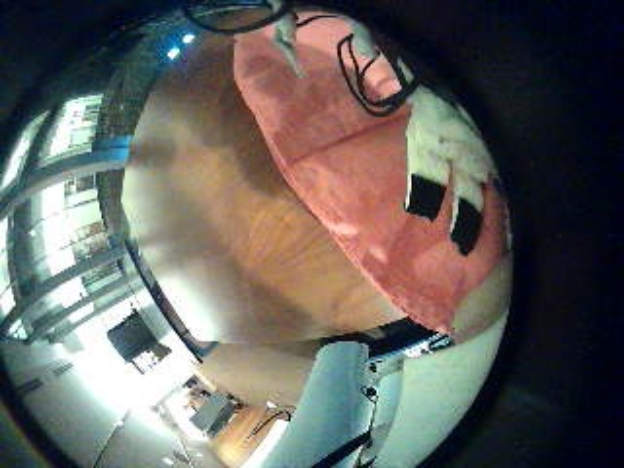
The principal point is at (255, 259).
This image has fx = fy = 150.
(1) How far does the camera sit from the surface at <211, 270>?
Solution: 9.5 in
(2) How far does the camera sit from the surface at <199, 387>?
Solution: 224.4 in
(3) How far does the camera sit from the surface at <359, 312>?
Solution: 5.3 in
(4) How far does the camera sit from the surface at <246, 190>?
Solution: 6.1 in
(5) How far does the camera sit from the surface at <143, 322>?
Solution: 139.8 in
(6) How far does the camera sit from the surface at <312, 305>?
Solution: 6.5 in
